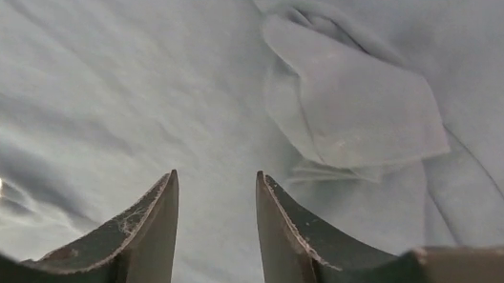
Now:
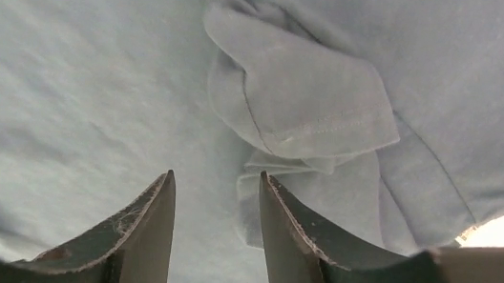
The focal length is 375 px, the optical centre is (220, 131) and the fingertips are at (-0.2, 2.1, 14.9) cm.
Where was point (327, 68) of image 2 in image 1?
[378, 77]
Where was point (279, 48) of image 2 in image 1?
[331, 56]
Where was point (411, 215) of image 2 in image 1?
[459, 232]
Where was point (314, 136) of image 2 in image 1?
[363, 141]
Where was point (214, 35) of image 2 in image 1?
[271, 43]
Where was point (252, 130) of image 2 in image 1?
[304, 133]
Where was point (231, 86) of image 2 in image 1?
[285, 89]
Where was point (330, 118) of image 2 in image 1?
[380, 124]
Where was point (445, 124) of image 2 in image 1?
[498, 141]
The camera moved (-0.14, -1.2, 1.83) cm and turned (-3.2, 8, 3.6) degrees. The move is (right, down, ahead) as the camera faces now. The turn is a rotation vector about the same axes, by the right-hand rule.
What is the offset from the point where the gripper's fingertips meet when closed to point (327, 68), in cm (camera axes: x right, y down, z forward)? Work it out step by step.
In image 1: (378, 77)
Lens distortion: small
Corrected for the turn = (378, 77) rotated by (3.2, -8, -3.6) degrees = (317, 51)
Disparity in y = 51 - 68 = -17 px
Pixels from centre = 51 - 131 = -80 px
Depth = (focal length · move down - pixels from centre · move ahead) / disparity = (375 · (-1.2) - (-80) · 1.83) / (-17) = (-450 - (-146.4)) / (-17) = -303.6 / (-17) = 17.9 cm
Right of the camera = (x - centre x) · depth / focal length = (327 - 220) · 17.9 / 375 = 5.1 cm
Down from the camera = (y - centre y) · depth / focal length = (68 - 131) · 17.9 / 375 = -3.0 cm
From the fingertips = (right, down, depth) - fingertips = (5.1, -3.0, 17.9) - (-0.2, 2.1, 14.9) = (5.3, -5.1, 3.0) cm
Would the fingertips close on that exact spot? no
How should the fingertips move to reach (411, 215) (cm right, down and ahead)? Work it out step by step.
In image 1: (459, 232)
Lens distortion: small
Corrected for the turn = (459, 232) rotated by (3.2, -8, -3.6) degrees = (393, 191)
Disparity in y = 191 - 215 = -24 px
Pixels from centre = 191 - 131 = 60 px
Depth = (focal length · move down - pixels from centre · move ahead) / disparity = (375 · (-1.2) - 60 · 1.83) / (-24) = (-450 - 109.8) / (-24) = -559.8 / (-24) = 23.3 cm
Right of the camera ≈ 12.0 cm
Down from the camera ≈ 5.3 cm
From the fingertips = (right, down, depth) - fingertips = (12.0, 5.3, 23.3) - (-0.2, 2.1, 14.9) = (12.2, 3.2, 8.4) cm
Would the fingertips close on that exact spot? no
